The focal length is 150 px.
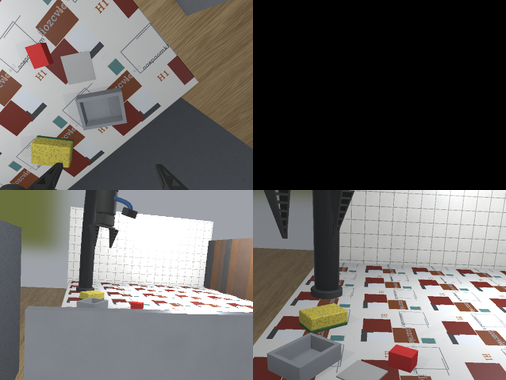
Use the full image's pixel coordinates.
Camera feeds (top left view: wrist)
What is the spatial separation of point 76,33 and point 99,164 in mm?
920

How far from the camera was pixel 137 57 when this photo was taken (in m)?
0.312

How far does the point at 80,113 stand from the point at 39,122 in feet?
0.377

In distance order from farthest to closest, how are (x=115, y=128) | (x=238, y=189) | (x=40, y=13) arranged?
(x=238, y=189) → (x=115, y=128) → (x=40, y=13)

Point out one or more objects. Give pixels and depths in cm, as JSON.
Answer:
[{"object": "tile", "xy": [78, 67], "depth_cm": 30.1}, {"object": "sponge", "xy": [51, 151], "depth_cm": 32.1}, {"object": "block", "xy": [39, 55], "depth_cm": 26.1}, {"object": "tray", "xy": [101, 109], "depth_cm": 33.6}]

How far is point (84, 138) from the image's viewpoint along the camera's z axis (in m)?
0.359

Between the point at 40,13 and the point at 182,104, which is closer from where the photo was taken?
the point at 40,13

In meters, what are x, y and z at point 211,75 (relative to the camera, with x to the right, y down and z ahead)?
(0.547, -0.130, 1.038)

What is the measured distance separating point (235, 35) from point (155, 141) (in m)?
0.798

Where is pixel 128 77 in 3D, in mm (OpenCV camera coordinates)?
(3, -37, 324)

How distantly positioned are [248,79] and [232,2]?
490mm

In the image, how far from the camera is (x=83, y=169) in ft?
1.277

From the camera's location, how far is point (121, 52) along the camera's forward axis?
0.305 metres

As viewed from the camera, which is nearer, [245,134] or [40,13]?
[40,13]

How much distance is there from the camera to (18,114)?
1.045 feet

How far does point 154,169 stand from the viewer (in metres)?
0.656

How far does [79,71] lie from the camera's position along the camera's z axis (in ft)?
0.996

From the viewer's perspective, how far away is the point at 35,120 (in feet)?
1.078
